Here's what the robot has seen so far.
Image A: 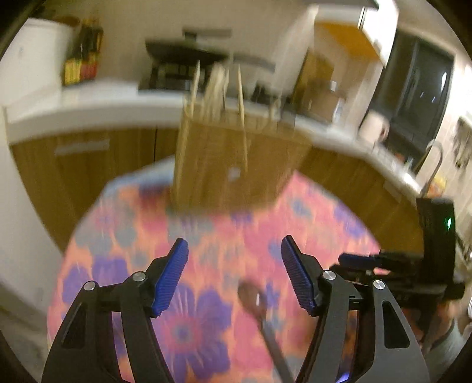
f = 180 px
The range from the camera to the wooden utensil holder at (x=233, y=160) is 21.4 cm.
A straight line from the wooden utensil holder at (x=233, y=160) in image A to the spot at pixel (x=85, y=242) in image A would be 21.6 cm long.
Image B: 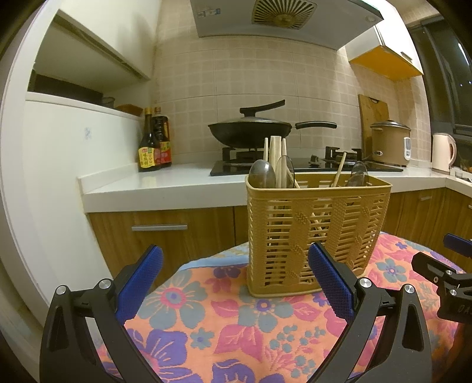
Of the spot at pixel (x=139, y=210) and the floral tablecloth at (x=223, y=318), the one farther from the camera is the spot at pixel (x=139, y=210).
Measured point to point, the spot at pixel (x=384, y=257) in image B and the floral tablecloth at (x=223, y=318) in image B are 29.8 cm apart.
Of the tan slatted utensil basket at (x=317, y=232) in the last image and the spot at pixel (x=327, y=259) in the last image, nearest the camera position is the spot at pixel (x=327, y=259) in the last image.
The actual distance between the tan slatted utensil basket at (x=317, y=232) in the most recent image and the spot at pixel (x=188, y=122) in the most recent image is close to 89.0 cm.
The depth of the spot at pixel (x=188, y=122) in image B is 88.0 cm.
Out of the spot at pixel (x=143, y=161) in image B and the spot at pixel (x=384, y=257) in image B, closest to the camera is the spot at pixel (x=384, y=257) in image B.
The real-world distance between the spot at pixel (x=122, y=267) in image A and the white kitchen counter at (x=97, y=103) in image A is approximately 29.6 cm.
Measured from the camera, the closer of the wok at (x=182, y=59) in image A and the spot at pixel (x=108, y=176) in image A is the spot at pixel (x=108, y=176) in image A.
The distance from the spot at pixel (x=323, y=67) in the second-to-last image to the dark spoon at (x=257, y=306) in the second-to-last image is 145.9 cm.
